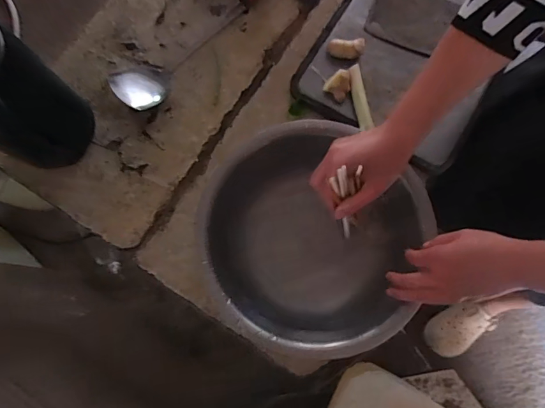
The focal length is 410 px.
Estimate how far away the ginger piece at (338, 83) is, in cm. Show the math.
Endpoints: (348, 70), (330, 93)
Real span ≈ 4.9 cm
Span in the image = √((348 − 330)² + (93 − 70)²) = 29 px
Distance from the camera = focal length × real span / span in the image = 410 × 4.9 / 29 = 69.3 cm
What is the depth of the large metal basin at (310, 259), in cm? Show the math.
Endpoints: (319, 119), (319, 360)
Real span ≈ 35.1 cm
Span in the image = 360 − 119 = 241 px
Distance from the camera = focal length × real span / span in the image = 410 × 35.1 / 241 = 59.7 cm
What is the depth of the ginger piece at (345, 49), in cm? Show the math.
Endpoints: (326, 49), (364, 48)
Real span ≈ 6.4 cm
Span in the image = √((364 − 326)² + (49 − 48)²) = 38 px
Distance from the camera = focal length × real span / span in the image = 410 × 6.4 / 38 = 69.1 cm
